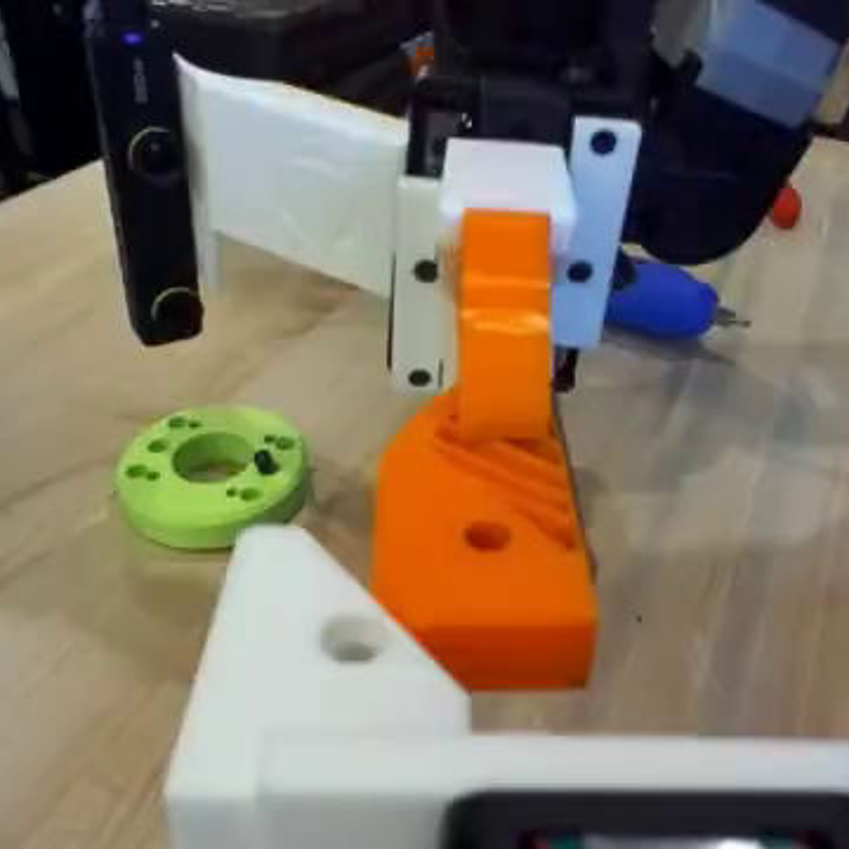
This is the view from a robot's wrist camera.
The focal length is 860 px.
Edge to edge, how wide is the lime-green disc at (213,472)?
Answer: 8.7 centimetres
depth from camera for the lime-green disc at (213,472)
Answer: 42.6 centimetres
